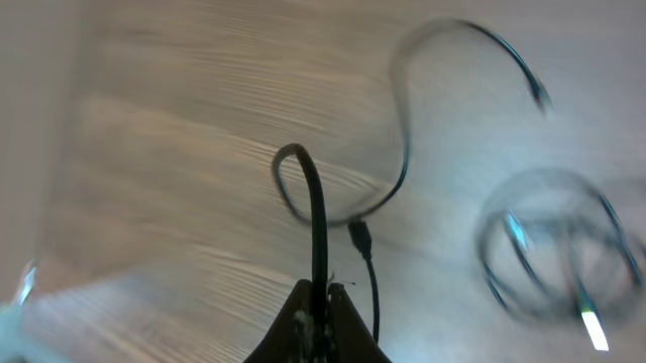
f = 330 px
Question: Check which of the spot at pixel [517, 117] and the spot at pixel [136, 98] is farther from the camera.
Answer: The spot at pixel [136, 98].

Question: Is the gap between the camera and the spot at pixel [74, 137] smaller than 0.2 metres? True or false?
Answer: False.

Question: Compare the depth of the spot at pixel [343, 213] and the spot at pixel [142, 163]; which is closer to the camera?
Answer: The spot at pixel [343, 213].

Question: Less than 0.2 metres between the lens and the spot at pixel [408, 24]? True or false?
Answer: False.

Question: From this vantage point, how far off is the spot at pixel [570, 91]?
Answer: 0.368 metres.

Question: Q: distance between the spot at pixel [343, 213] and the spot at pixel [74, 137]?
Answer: 0.460 metres.

